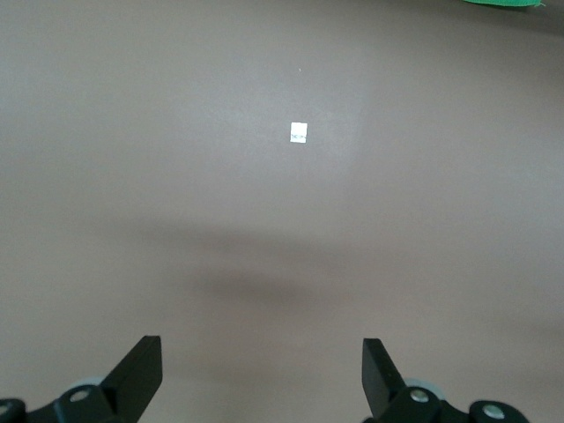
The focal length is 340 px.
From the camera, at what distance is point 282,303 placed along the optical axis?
56.8 cm

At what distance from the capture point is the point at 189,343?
0.569 metres

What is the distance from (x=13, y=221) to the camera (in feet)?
1.736

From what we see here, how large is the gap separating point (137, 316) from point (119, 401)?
1.619ft

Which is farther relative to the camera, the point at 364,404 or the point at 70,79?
the point at 364,404

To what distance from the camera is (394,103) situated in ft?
1.751

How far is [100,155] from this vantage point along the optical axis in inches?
20.57

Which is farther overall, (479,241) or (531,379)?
(531,379)

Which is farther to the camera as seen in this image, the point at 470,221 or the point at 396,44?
the point at 470,221

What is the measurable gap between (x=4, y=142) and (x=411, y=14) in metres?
0.649

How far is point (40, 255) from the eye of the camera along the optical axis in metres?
0.538

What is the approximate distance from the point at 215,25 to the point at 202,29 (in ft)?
0.067

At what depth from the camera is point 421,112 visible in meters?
0.537

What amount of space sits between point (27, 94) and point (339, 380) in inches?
26.56

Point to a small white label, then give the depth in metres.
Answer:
(299,132), 0.533 metres

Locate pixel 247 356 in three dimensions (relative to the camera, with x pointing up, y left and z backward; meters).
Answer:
(-0.239, 0.064, -0.577)

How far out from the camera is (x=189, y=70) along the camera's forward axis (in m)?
0.512

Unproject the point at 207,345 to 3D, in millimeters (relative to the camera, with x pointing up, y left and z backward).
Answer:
(-219, 130, -571)
